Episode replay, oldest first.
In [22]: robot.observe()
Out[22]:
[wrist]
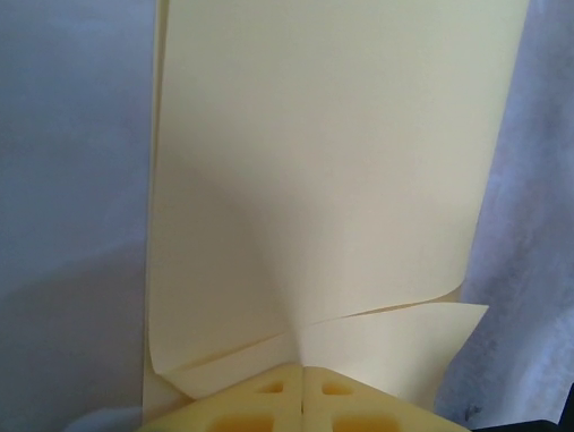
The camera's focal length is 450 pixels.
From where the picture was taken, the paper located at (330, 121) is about 8.0 centimetres away.
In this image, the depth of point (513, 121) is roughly 13.1 centimetres.
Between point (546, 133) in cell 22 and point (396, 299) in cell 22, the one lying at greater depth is point (546, 133) in cell 22.
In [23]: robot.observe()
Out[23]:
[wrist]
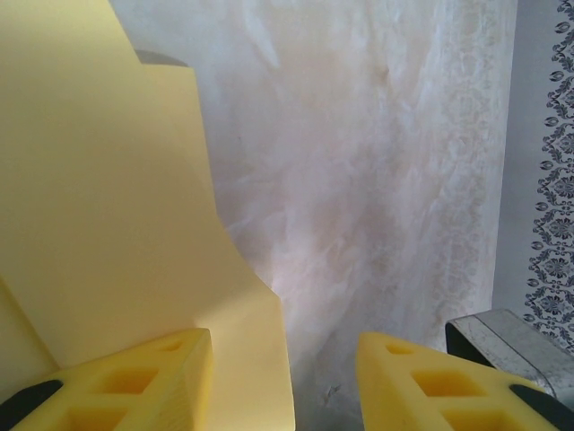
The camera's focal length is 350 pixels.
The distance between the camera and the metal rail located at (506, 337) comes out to 11.5 centimetres.
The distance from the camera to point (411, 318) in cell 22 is 11.7 centimetres.
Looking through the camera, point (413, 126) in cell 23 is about 21.0 centimetres away.
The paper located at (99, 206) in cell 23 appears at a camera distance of 7.6 centimetres.
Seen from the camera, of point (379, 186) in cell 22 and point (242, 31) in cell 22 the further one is point (379, 186) in cell 22.
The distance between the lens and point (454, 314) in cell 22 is 13.5 centimetres.
